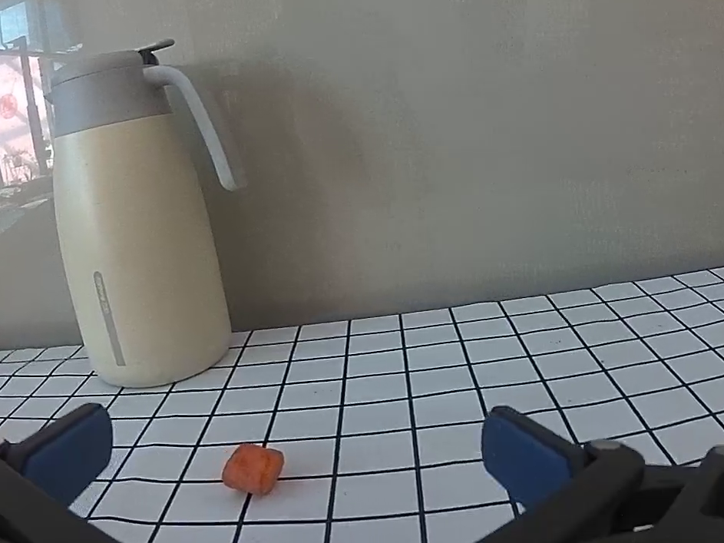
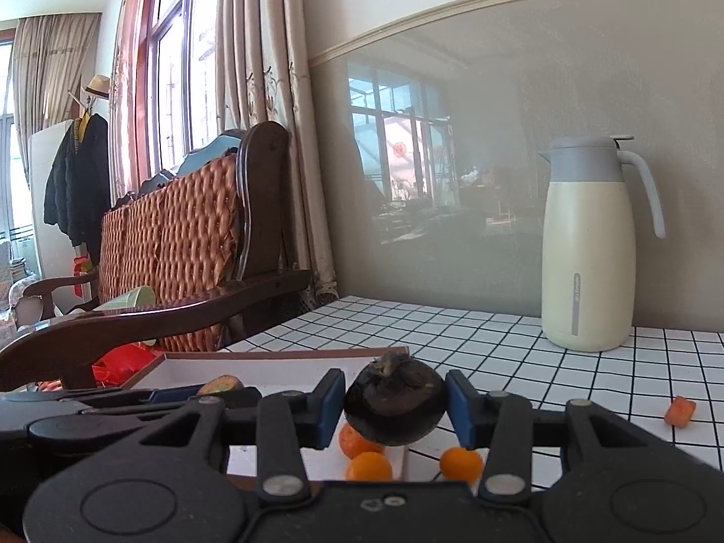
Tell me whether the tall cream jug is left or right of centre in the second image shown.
right
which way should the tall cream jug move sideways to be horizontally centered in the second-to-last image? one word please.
right
